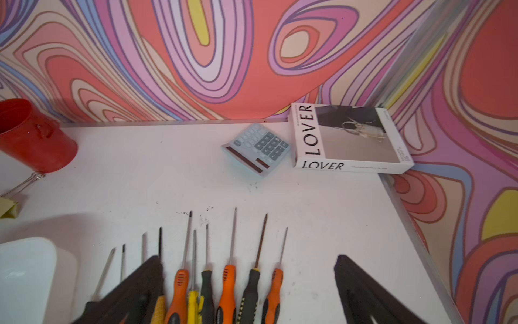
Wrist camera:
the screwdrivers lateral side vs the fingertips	Left
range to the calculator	440 millimetres
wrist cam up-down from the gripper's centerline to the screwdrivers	Down 213 millimetres
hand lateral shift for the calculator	Right 6 millimetres
